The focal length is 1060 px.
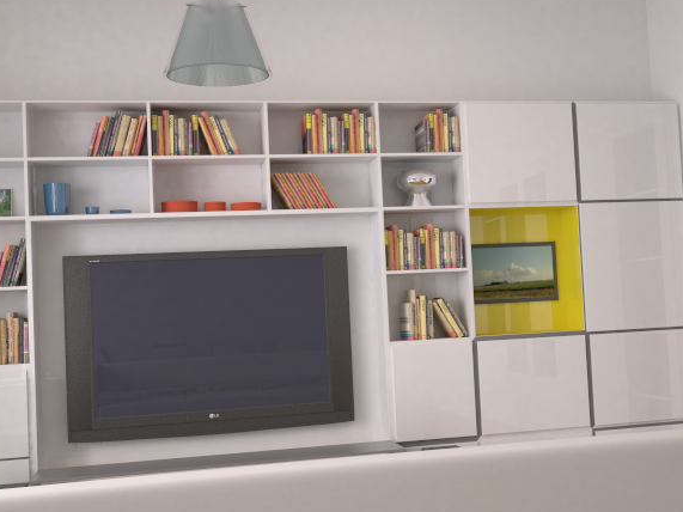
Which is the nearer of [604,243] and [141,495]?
[141,495]

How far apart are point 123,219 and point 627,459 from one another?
13.8 ft

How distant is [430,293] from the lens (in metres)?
6.72

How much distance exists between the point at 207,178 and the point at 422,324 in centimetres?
158

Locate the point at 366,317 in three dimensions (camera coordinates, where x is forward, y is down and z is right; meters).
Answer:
(6.65, 0.38, 0.16)

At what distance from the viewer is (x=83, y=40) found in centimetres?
656

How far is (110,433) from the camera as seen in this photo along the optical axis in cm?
630

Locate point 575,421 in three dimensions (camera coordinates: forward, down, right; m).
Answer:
(6.52, 1.03, 1.46)

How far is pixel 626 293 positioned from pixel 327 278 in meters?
1.90

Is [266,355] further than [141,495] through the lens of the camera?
Yes

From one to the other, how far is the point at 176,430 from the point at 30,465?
818 millimetres

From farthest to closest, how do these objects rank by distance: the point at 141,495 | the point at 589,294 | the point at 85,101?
the point at 589,294, the point at 85,101, the point at 141,495

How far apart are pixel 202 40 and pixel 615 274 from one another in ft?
10.9

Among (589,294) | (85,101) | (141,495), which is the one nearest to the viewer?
(141,495)

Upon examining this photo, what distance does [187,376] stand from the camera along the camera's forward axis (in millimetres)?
6371

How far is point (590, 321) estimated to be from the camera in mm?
6573

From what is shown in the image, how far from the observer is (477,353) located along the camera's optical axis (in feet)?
21.2

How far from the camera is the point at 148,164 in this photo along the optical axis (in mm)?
6210

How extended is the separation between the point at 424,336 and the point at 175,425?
1558 millimetres

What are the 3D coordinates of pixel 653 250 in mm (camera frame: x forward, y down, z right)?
(6670, -34, 2006)

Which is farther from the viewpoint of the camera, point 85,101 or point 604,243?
point 604,243

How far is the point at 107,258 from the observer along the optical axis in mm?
6337

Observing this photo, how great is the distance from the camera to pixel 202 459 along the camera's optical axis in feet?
19.6
